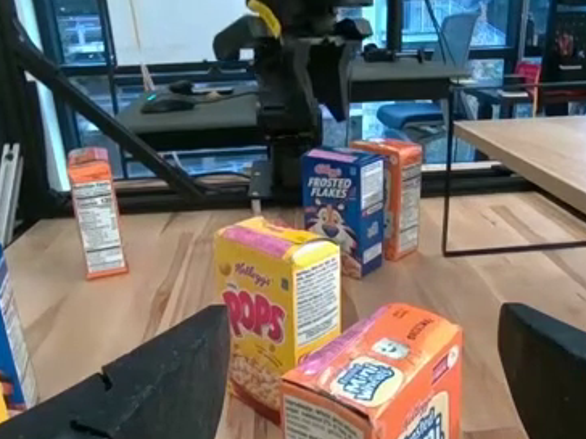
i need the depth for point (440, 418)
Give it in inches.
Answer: 8.3 inches
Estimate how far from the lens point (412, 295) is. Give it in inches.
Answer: 19.5 inches
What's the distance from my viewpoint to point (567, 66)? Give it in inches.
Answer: 84.8 inches
